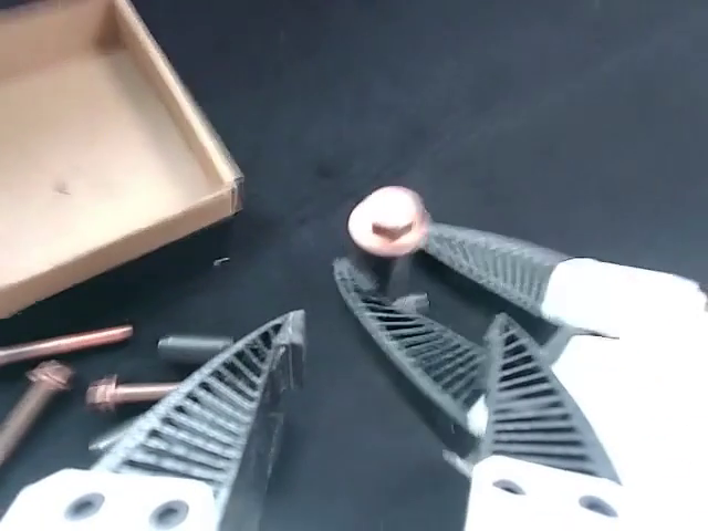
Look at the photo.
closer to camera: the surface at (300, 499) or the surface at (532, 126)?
the surface at (300, 499)
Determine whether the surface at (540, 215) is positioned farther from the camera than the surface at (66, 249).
yes
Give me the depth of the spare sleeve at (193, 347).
278 mm
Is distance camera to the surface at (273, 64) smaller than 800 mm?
yes
